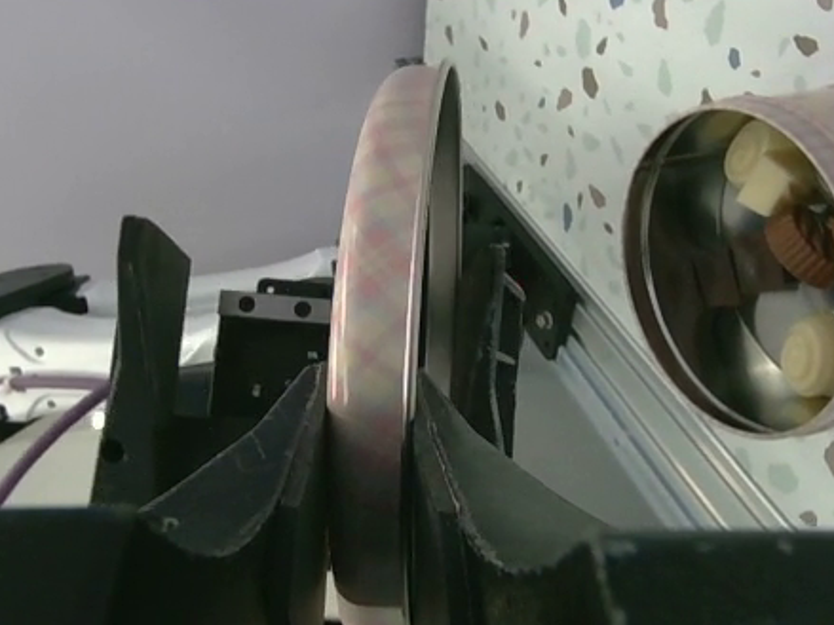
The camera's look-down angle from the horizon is 17 deg.
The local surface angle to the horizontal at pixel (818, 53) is 0 deg.
